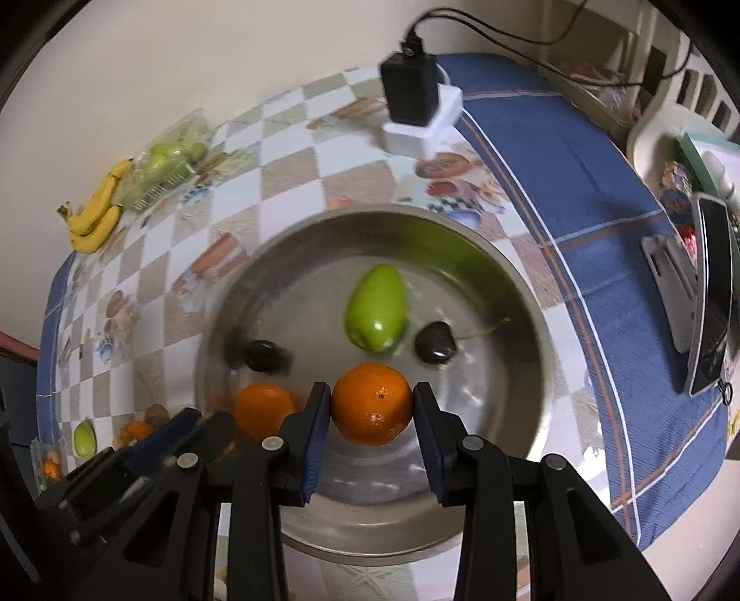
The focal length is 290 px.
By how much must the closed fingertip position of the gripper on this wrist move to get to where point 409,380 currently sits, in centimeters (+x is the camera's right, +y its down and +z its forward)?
(2.6, 0.5, 5.3)

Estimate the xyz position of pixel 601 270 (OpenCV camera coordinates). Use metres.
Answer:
(0.190, -0.039, 0.172)

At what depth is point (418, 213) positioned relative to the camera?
18.2 centimetres

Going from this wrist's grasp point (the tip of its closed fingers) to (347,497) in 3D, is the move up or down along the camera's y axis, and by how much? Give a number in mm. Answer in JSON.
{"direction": "down", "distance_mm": 86}

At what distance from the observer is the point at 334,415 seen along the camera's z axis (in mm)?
119

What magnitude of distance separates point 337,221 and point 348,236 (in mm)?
15

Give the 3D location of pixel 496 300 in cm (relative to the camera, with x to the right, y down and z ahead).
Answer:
(8.1, -1.1, 16.9)

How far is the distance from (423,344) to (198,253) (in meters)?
0.250

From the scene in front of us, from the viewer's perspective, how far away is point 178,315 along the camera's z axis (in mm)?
242

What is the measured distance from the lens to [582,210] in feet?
0.619

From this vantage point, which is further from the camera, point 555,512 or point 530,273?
point 530,273

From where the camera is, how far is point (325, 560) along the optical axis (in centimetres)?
12.4

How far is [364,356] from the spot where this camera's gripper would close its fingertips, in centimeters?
6.5

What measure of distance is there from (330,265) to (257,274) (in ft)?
0.186

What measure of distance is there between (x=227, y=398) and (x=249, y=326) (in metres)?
0.060

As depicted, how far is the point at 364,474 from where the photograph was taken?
16.9 centimetres

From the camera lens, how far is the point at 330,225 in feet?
0.650

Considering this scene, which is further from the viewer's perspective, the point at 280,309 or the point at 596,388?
the point at 280,309

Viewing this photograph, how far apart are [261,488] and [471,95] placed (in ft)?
1.355

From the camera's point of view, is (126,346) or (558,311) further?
(126,346)

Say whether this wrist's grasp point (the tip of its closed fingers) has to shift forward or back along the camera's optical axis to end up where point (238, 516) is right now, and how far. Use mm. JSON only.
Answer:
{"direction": "back", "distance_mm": 80}

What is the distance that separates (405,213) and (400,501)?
7.61 inches

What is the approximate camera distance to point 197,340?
0.749 ft

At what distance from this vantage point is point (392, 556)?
0.390ft

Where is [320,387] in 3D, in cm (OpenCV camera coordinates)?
(-2.0, 2.9, 11.6)

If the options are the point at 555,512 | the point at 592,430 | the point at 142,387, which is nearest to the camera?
the point at 555,512

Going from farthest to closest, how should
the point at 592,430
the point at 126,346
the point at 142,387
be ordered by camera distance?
the point at 126,346 → the point at 142,387 → the point at 592,430
